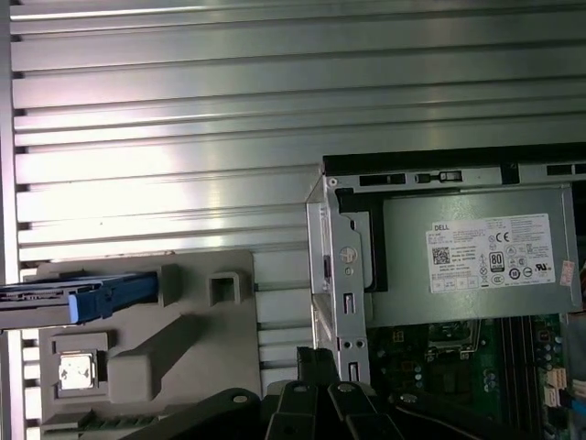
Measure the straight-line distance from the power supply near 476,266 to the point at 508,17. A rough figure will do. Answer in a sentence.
distance from the power supply near 476,266 to the point at 508,17 is roughly 33 centimeters
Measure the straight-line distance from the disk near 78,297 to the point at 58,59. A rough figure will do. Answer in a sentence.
distance from the disk near 78,297 to the point at 58,59 is roughly 30 centimeters
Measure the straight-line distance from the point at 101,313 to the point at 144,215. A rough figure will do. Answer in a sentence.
distance from the point at 101,313 to the point at 144,215 is roughly 16 centimeters
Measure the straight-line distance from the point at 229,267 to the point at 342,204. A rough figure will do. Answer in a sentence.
distance from the point at 229,267 to the point at 342,204 is roughly 20 centimeters
